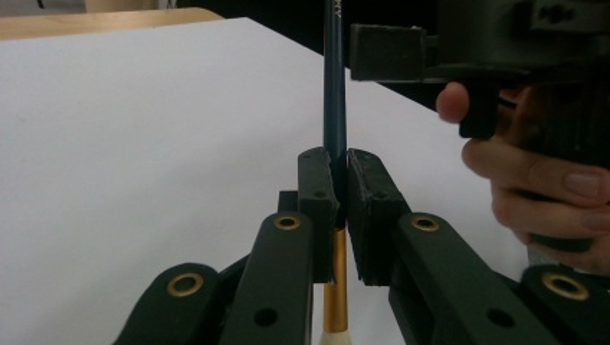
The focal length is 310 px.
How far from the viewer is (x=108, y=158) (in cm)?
22.0

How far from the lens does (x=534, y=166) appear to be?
0.146 metres

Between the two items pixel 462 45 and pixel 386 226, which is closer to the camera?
pixel 386 226

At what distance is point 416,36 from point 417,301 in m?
0.136

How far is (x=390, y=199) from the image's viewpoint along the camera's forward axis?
76 millimetres

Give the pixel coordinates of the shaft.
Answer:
[334, 108]

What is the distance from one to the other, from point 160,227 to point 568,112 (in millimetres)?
224

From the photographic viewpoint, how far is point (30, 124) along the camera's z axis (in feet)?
0.729

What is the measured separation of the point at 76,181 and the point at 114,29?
1.021ft

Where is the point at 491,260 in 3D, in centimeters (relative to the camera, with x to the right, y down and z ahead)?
(15.7, 7.4, 26.0)

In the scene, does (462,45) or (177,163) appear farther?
(177,163)

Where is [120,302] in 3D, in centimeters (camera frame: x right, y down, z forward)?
(-9.1, 6.4, 15.3)

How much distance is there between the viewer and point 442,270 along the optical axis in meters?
0.056

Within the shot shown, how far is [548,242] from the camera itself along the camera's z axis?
15.5cm

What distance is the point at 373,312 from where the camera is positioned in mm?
192

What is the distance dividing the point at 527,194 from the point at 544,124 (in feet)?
0.119

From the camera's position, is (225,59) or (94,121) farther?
(225,59)

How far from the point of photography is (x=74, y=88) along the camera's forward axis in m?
0.267
